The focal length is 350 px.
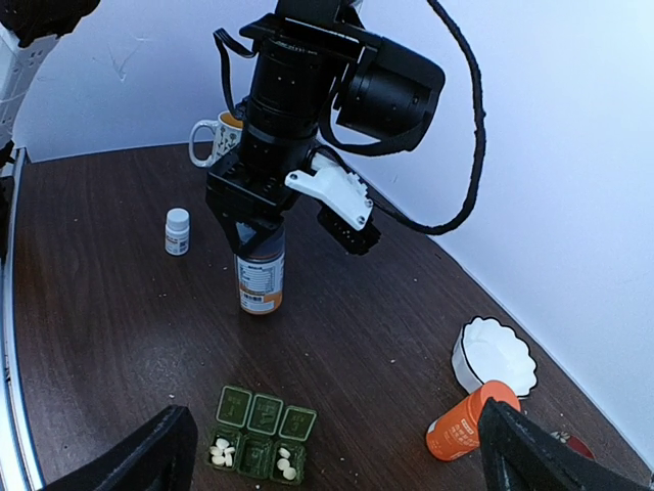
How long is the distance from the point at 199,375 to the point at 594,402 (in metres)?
0.671

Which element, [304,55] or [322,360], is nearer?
[304,55]

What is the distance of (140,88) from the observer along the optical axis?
584 mm

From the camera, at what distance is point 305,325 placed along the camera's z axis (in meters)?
0.423

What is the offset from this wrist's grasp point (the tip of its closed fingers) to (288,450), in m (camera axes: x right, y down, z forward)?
(-0.043, 0.141, 0.193)

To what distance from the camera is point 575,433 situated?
395 millimetres

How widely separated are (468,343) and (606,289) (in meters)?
0.276

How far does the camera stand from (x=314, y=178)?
0.886ft

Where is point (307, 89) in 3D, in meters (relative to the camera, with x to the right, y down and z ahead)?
(-0.016, -0.101, 0.213)

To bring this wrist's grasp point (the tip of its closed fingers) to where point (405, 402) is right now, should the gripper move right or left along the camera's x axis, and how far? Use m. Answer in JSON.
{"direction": "right", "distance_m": 0.085}

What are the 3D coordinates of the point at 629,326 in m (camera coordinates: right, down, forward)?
(0.506, 0.143, 0.425)

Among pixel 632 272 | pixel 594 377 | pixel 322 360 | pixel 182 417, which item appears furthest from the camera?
pixel 594 377

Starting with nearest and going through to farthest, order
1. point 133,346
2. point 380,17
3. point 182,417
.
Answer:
1. point 182,417
2. point 133,346
3. point 380,17

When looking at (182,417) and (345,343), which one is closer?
(182,417)

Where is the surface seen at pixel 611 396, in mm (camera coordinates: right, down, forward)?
(516, 283, 451)

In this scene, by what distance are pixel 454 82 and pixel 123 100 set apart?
0.664 metres

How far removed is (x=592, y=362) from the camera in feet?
1.582

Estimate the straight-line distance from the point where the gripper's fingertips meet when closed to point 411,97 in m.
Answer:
0.194

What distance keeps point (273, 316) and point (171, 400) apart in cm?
16.5

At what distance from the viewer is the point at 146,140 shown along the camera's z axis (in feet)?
2.192

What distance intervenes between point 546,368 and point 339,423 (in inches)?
15.47

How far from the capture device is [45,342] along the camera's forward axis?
275mm

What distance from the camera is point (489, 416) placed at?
0.091 m

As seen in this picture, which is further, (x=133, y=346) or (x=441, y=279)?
(x=441, y=279)

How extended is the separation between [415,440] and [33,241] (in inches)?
21.85

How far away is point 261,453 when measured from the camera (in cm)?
27.4

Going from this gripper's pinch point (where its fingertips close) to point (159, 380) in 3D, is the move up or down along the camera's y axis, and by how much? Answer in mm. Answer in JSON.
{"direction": "down", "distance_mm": 85}
